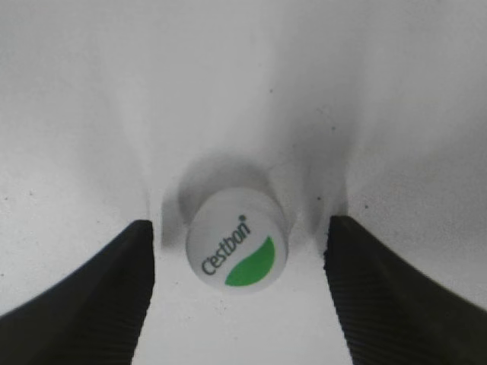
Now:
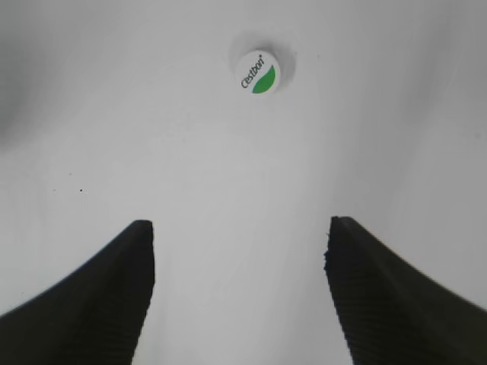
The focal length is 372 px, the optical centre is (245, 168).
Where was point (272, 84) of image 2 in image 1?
[269, 268]
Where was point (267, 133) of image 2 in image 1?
[258, 332]
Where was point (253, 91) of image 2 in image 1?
[227, 282]
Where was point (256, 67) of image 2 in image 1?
[234, 238]
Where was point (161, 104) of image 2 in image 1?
[49, 270]
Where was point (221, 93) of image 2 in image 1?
[164, 260]
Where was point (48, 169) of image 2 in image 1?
out of view
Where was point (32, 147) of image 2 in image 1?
out of view
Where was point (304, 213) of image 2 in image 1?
out of view
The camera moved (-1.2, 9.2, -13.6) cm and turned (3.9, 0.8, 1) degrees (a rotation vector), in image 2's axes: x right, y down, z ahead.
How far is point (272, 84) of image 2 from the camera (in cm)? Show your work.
Same point in image 1: (269, 268)
Lens distortion: small
Corrected for the turn = (269, 268) rotated by (-3.9, -0.8, -1) degrees = (266, 295)
Disparity in y = 295 - 84 = 211 px
Pixels from centre = 295 - 168 = 127 px
Depth = (focal length * move down - pixels from centre * move ahead) / disparity = (372 * 9.2 - 127 * (-13.6)) / 211 = (3422.4 - (-1727.2)) / 211 = 5149.6 / 211 = 24.4 cm
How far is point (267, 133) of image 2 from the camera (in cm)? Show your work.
Same point in image 1: (258, 332)
Lens distortion: small
Corrected for the turn = (258, 332) rotated by (-3.9, -0.8, -1) degrees = (256, 363)
Disparity in y = 363 - 133 = 230 px
Pixels from centre = 363 - 168 = 195 px
Depth = (focal length * move down - pixels from centre * move ahead) / disparity = (372 * 9.2 - 195 * (-13.6)) / 230 = (3422.4 - (-2652)) / 230 = 6074.4 / 230 = 26.4 cm
